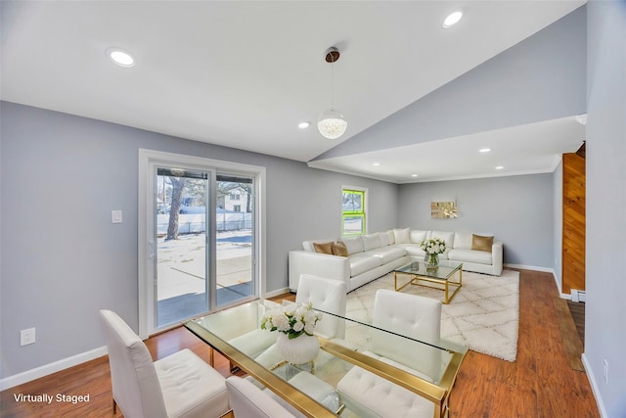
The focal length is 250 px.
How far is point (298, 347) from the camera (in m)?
1.413
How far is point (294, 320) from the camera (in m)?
1.414
